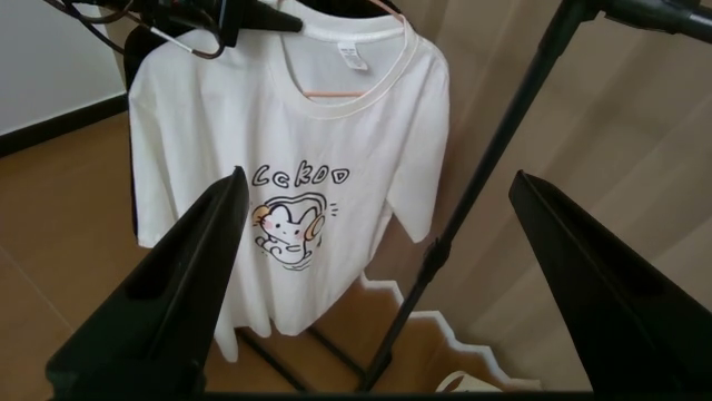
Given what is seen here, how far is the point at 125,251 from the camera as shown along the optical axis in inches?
49.53

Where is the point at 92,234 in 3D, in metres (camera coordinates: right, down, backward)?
(-0.939, 0.125, -1.280)

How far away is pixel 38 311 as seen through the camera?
108.5 cm

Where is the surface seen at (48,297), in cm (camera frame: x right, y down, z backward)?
(-96.2, 31.0, -111.7)

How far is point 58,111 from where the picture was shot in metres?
1.589

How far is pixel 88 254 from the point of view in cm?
123.0

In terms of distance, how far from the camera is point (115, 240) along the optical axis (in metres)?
1.277

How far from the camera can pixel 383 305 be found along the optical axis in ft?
4.056

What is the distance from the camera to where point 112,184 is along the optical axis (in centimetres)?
143.2

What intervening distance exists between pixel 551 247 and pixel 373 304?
116.2cm

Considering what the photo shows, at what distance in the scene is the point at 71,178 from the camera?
1.419 metres

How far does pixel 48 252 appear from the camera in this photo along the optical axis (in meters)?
1.214

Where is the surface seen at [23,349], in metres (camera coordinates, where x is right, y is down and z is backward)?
(-0.943, 0.428, -1.014)
